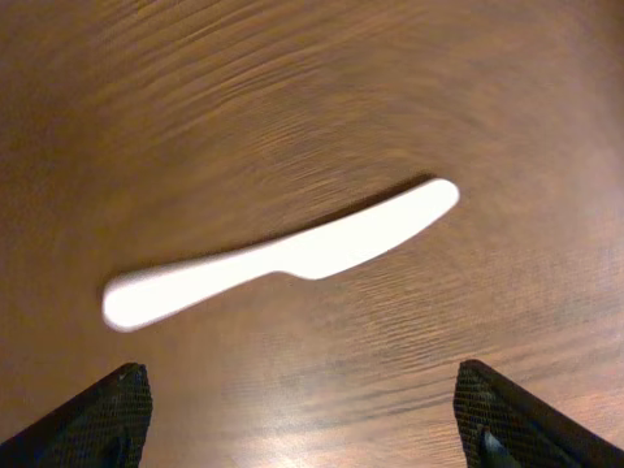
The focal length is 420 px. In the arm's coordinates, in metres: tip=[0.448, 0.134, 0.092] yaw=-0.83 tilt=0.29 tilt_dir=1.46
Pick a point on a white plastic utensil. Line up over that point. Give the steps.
White plastic utensil: pixel (152, 293)
Where the gripper would land: (346, 259)
Error right in the image ≈ -0.095 m
Error up in the image ≈ -0.023 m
Image right, in the arm's axes = (cos(yaw), sin(yaw)) = (cos(-0.83), sin(-0.83)) = (0.675, -0.738)
Image up, in the arm's axes = (-sin(yaw), cos(yaw)) = (0.738, 0.675)
Move = error right × image right + error up × image up = -0.095 × (0.675, -0.738) + (-0.023) × (0.738, 0.675) = (-0.081, 0.055) m
New position = tip + move = (0.448, 0.134) + (-0.081, 0.055) = (0.367, 0.189) m
Distance to move = √((-0.081)² + 0.055²) = 0.098 m
Lined up already (within 0.02 m)? 0.098 ≥ 0.02, so no
